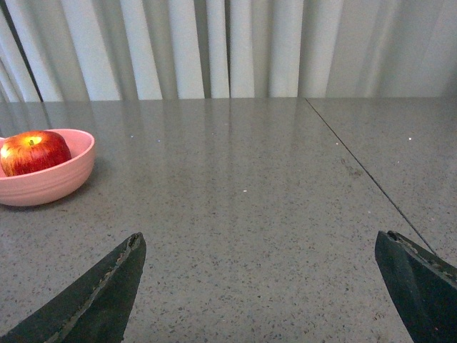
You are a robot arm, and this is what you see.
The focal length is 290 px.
What is the remaining forward travel for the fingers to reach the apple? I need it in meters.
~0.202 m.
Teleop check — nudging the hand 0.31 m forward, would it still be short of the bowl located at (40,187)? (yes/no)
No.
The apple - right of the hand or not? (yes/no)
No.
Does the bowl appear on the left or right relative to the tool tip?
Left.
